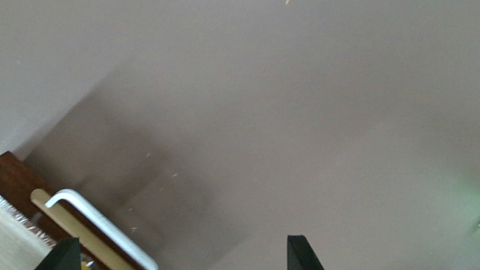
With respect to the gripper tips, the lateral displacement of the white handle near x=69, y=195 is 15cm to the left.
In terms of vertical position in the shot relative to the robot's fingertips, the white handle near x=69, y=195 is further up.
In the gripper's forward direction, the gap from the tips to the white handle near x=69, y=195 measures 24cm.
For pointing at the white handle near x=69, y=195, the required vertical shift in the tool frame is down.
